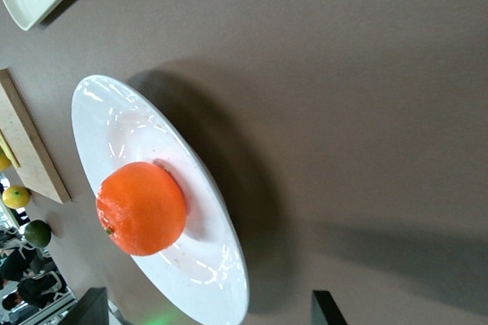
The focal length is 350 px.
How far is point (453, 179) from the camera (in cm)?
13.1
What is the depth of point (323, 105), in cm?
15.8
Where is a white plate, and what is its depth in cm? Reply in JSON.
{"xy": [200, 272], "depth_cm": 31.0}
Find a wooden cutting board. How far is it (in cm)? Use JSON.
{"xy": [37, 172], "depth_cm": 64.1}
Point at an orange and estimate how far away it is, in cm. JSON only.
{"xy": [140, 204], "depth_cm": 25.3}
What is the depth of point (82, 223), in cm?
63.4
